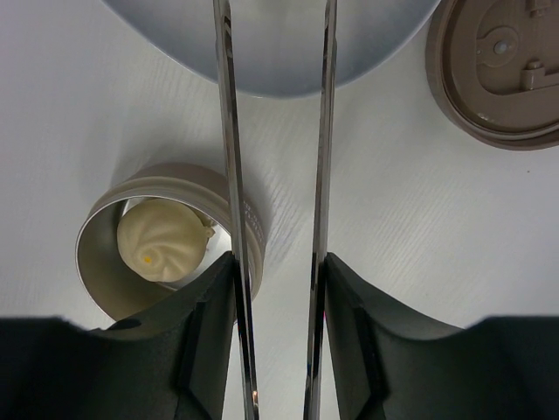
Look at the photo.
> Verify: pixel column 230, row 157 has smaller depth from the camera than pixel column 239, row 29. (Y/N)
N.
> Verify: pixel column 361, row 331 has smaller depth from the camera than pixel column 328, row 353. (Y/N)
Y.
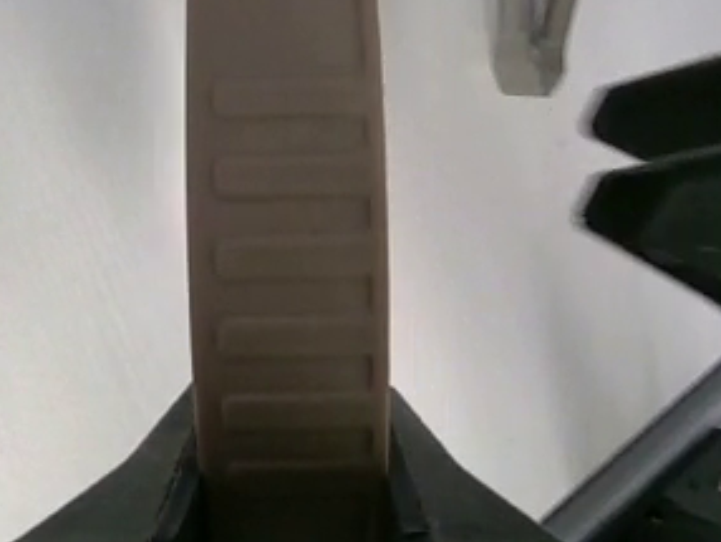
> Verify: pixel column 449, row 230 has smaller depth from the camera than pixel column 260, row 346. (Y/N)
N.
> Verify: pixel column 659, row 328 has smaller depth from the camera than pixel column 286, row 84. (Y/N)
N.
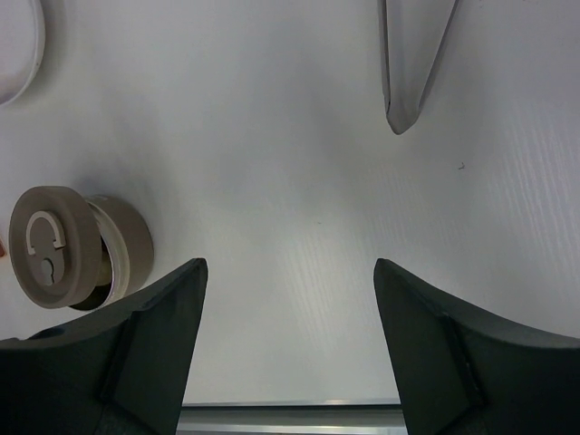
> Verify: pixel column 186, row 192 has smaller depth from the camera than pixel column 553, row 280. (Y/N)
N.
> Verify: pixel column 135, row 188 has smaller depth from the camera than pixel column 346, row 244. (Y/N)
N.
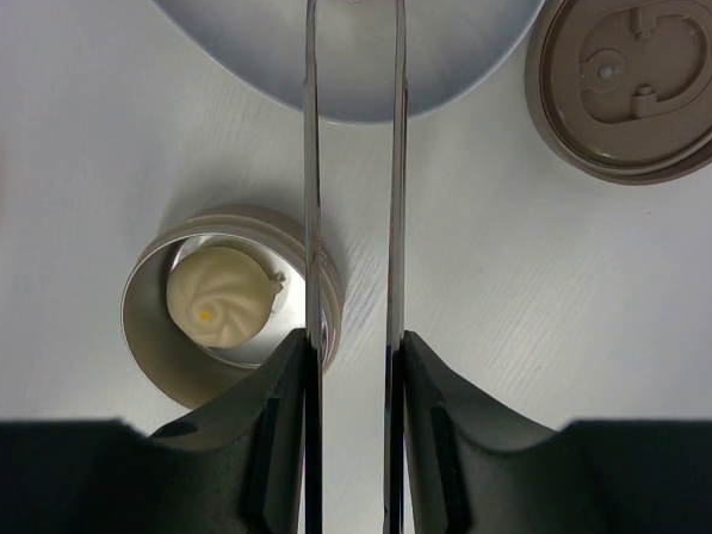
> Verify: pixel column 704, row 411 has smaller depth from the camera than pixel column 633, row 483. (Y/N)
N.
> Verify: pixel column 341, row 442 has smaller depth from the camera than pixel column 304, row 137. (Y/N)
N.
